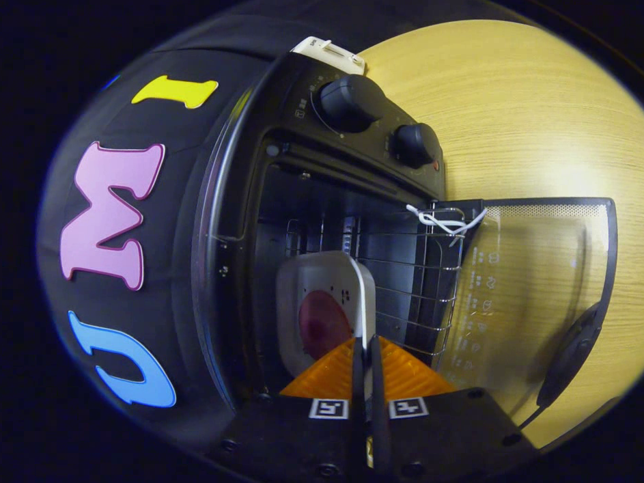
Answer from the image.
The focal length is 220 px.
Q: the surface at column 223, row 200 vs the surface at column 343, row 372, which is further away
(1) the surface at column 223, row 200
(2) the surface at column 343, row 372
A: 2
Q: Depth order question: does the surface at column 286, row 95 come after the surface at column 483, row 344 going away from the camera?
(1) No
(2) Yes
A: 1
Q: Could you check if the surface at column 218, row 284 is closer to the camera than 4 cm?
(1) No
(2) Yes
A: 1
